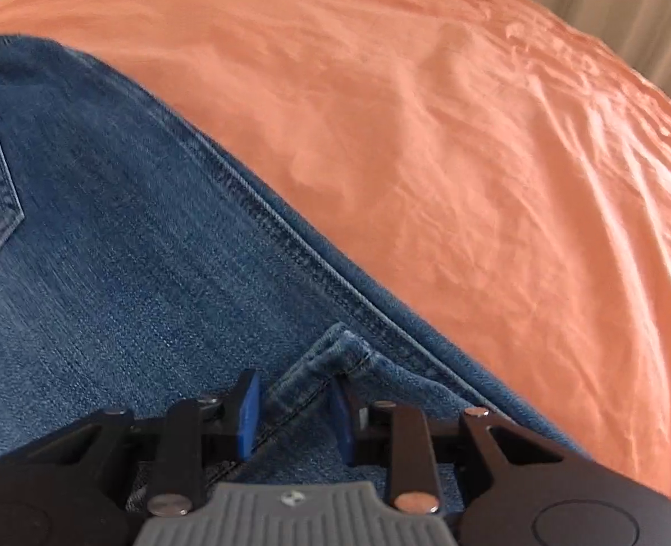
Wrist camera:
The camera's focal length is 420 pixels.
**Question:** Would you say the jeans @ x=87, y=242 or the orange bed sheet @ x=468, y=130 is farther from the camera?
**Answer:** orange bed sheet

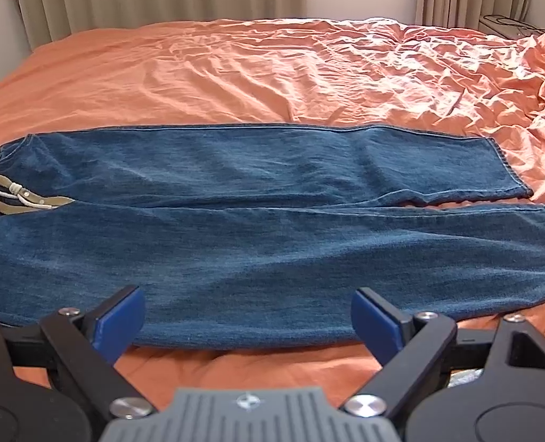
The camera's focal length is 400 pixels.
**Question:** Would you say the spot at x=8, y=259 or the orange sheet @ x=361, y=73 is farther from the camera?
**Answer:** orange sheet @ x=361, y=73

